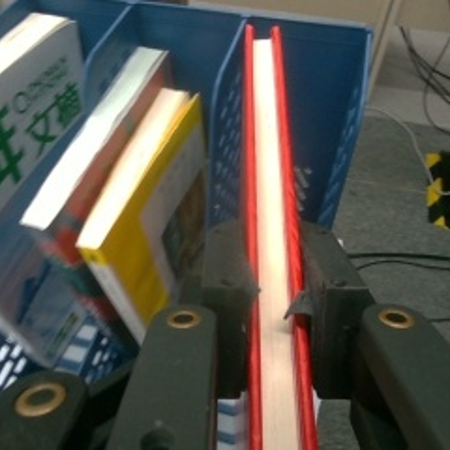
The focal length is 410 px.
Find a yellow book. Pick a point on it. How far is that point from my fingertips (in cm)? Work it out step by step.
Where the fingertips would meet: at (262, 249), depth ≈ 11.2 cm
Yellow book: at (141, 239), depth ≈ 27.9 cm
Forward = object depth − fingertip depth = 27.9 − 11.2 = 16.7 cm
Right of the fingertips ≈ -6.9 cm
Down from the fingertips ≈ 0.3 cm
Straight-line distance = √(forward² + right² + down²) = √(16.7² + (-6.9)² + 0.3²) = 18.1 cm
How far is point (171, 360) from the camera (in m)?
0.060
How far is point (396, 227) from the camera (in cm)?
129.2
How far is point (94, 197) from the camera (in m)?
0.248
